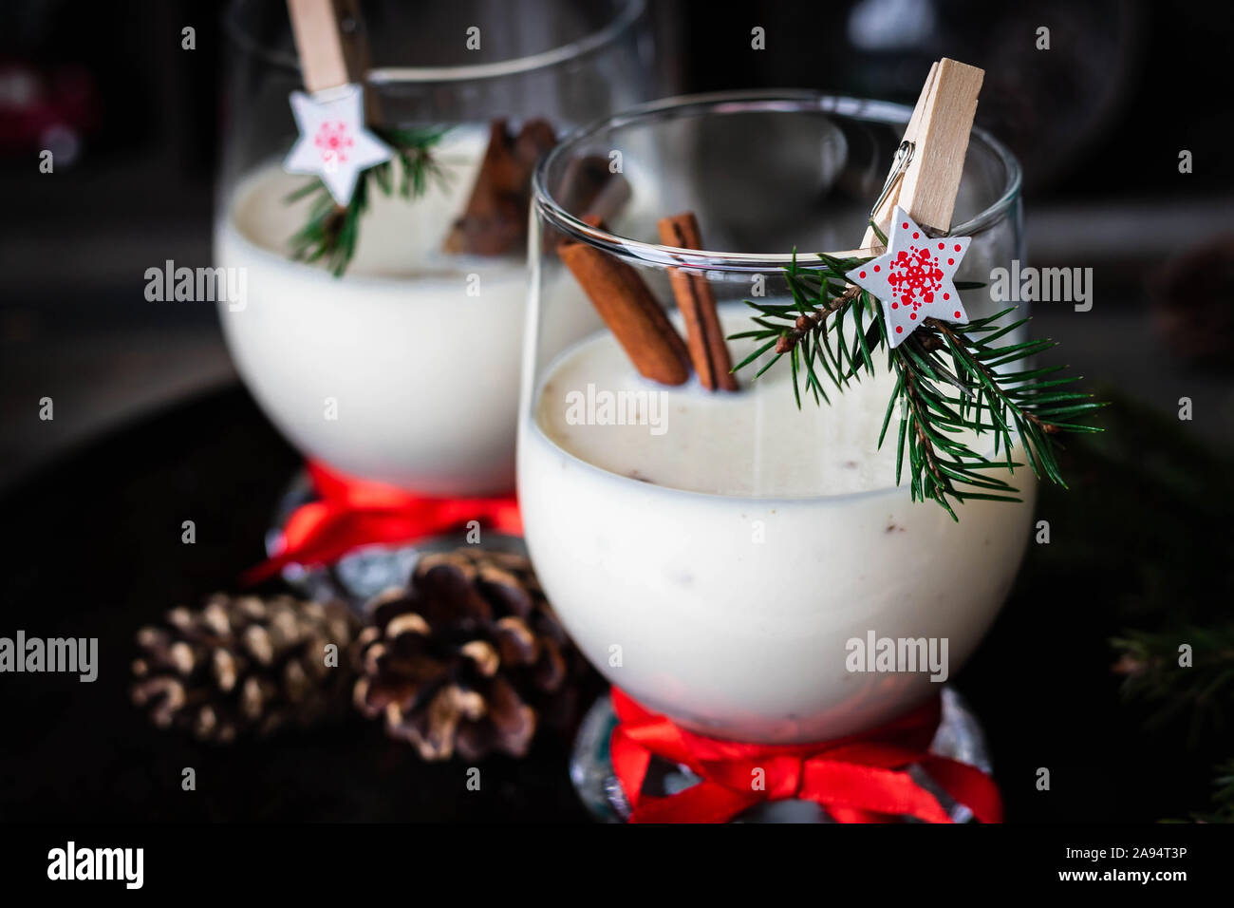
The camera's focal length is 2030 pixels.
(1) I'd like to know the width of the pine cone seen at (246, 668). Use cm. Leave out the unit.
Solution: 3
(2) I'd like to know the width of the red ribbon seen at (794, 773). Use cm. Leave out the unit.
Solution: 1
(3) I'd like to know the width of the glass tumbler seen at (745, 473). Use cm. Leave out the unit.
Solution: 9
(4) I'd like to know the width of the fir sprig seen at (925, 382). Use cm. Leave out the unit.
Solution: 3
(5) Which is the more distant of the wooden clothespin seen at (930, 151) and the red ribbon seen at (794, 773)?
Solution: red ribbon
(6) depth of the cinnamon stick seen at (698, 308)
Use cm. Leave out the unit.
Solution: 36
